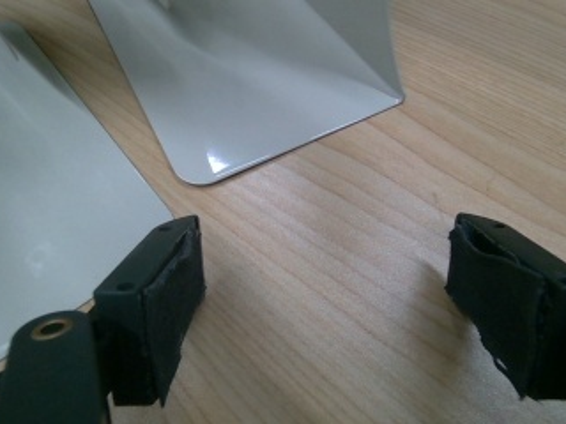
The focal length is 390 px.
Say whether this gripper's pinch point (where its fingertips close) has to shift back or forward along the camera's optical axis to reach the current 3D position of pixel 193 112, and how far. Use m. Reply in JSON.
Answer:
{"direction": "forward", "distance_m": 0.029}

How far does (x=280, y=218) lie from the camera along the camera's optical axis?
0.388 ft

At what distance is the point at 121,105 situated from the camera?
0.143 meters

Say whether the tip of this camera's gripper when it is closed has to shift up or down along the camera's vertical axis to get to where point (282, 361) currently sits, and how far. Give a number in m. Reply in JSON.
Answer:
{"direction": "down", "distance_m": 0.031}

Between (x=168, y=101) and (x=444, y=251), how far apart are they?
0.109 meters

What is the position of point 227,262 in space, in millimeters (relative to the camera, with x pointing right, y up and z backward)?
(-16, -15, -111)

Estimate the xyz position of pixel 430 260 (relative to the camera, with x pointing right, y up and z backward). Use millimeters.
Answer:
(43, -14, -110)

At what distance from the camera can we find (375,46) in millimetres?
157

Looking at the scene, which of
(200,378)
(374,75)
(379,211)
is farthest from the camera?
(374,75)

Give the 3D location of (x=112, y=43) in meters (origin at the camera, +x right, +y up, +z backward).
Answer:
(-0.071, 0.070, -0.161)

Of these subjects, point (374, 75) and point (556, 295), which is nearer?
point (556, 295)

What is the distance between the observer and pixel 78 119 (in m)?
0.140

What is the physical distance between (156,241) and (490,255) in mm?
66

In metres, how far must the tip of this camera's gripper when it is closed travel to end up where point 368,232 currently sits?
0.014

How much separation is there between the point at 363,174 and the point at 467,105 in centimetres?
5.2

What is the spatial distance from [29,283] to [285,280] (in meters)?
0.072

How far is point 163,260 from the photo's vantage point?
0.230 feet

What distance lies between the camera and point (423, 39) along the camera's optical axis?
159 mm

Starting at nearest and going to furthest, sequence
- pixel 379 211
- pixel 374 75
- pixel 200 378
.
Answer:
pixel 200 378 → pixel 379 211 → pixel 374 75

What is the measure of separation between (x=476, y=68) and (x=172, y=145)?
12.1 centimetres

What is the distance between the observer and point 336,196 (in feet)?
0.399

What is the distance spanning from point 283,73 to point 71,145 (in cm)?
8.1

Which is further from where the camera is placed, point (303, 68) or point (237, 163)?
point (303, 68)

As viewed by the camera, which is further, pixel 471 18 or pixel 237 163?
pixel 471 18

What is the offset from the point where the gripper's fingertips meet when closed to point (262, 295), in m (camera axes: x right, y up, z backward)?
(-0.018, -0.017, 0.006)

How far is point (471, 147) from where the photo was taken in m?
0.130

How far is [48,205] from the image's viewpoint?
0.400 feet
